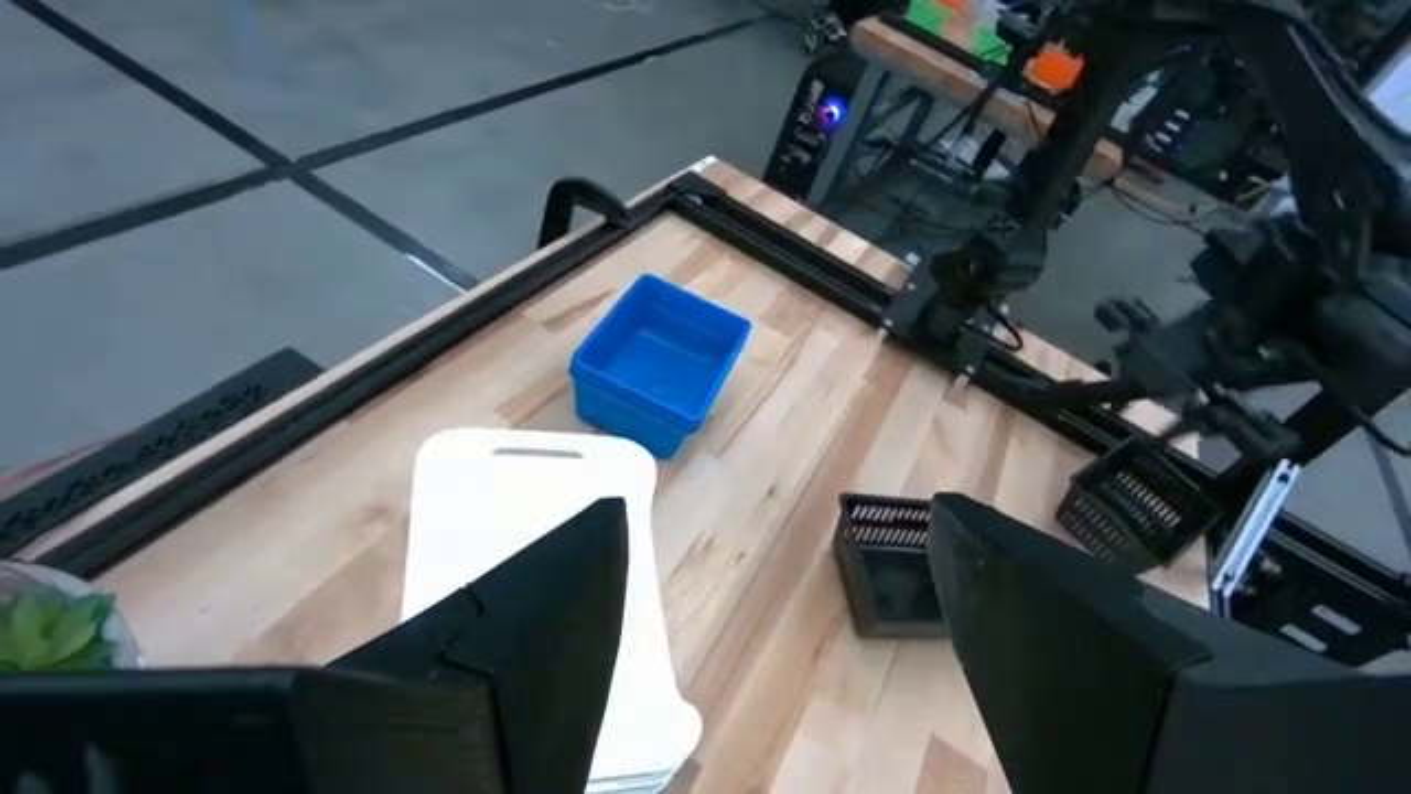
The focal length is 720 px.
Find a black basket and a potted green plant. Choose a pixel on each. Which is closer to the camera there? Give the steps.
Black basket: pixel (1158, 514), depth ≈ 78.5 cm
Potted green plant: pixel (67, 631), depth ≈ 27.5 cm
Compare the depths: 27.5 < 78.5
Closer: potted green plant
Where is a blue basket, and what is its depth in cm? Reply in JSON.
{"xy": [653, 360], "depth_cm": 67.9}
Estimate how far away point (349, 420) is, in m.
0.542
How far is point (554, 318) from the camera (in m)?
0.697
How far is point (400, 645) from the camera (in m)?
0.062
